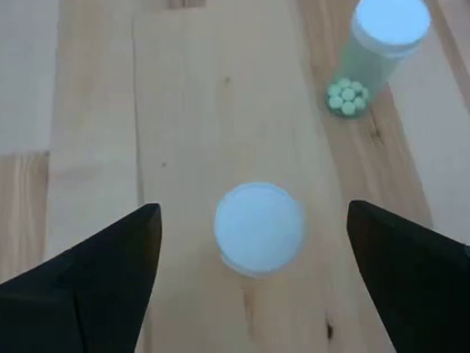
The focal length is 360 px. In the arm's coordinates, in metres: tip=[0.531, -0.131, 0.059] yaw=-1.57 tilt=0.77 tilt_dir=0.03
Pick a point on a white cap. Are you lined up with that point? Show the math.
White cap: at (259, 223)
Where the gripper would land if it went straight down: (252, 218)
Gap right in the picture ~ 0.001 m
Gap up in the picture ~ -0.003 m
Picture right, in the arm's axes = (cos(yaw), sin(yaw)) = (cos(-1.57), sin(-1.57)) = (0.001, -1.000)
Picture up, in the arm's axes = (-sin(yaw), cos(yaw)) = (1.000, 0.001)
Move = gap right * picture right + gap up * picture up = 0.001 * (0.001, -1.000) + (-0.003) * (1.000, 0.001) = (-0.003, -0.001) m
New position = tip + move = (0.531, -0.131) + (-0.003, -0.001) = (0.528, -0.132) m
Distance to move = sqrt((-0.003)**2 + (-0.001)**2) = 0.003 m
Lined up (within 0.02 m)? 0.003 < 0.02, so yes
